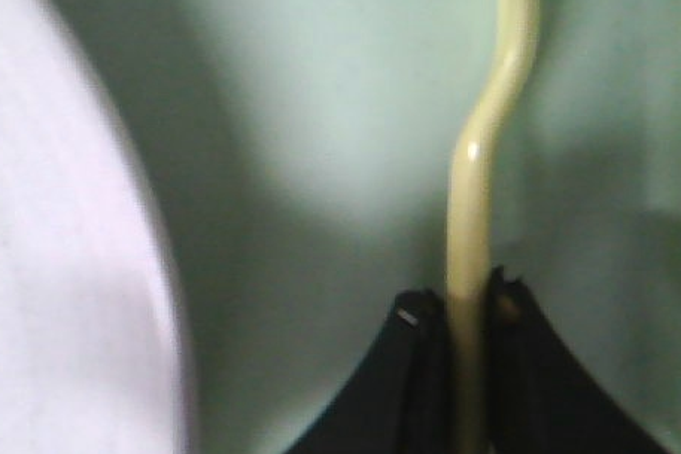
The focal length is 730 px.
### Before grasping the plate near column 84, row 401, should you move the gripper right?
No.

